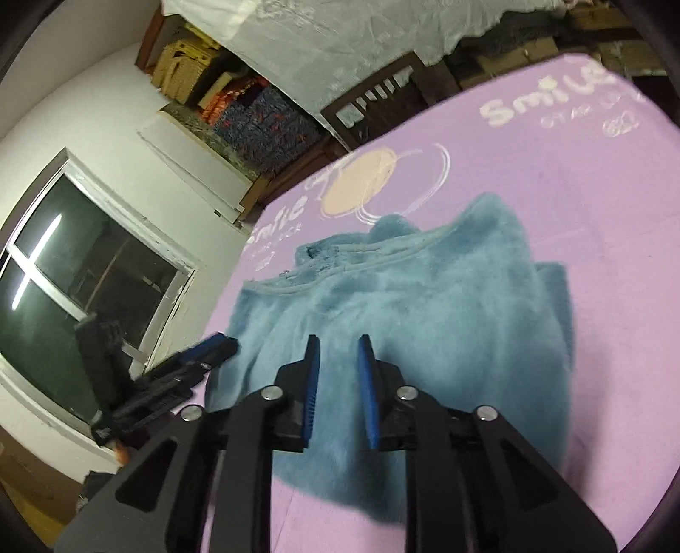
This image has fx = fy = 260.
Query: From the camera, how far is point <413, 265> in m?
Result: Somewhere near 0.174 m.
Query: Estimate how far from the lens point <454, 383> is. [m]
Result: About 0.109 m from the camera.
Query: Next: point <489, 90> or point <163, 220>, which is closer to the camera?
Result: Point <489, 90> is closer.
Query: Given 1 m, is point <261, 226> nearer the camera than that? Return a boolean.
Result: True
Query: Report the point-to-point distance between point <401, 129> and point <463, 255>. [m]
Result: Around 0.366 m, point to point.
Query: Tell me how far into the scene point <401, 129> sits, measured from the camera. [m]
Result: The depth is 0.405 m.
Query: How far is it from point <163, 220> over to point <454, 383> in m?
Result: Straight line: 1.396 m.
